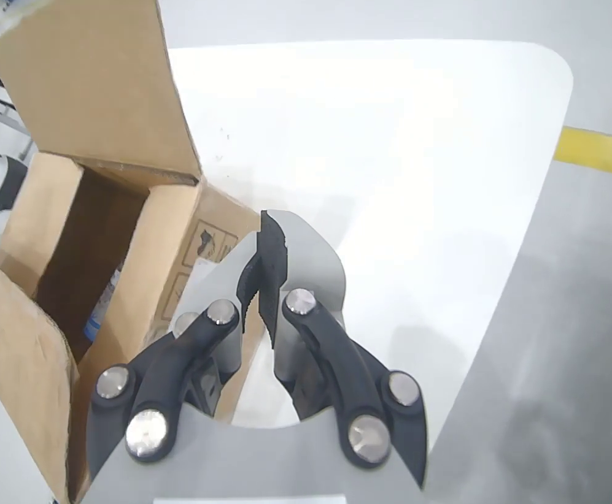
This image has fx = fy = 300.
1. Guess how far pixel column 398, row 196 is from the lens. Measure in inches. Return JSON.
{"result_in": 11.7}
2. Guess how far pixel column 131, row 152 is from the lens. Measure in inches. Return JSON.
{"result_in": 8.4}
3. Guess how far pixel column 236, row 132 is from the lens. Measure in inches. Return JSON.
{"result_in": 15.7}
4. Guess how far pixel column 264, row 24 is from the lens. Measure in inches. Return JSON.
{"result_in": 51.8}
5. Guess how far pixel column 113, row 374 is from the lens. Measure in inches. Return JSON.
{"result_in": 2.6}
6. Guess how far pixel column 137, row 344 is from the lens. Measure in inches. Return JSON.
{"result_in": 7.0}
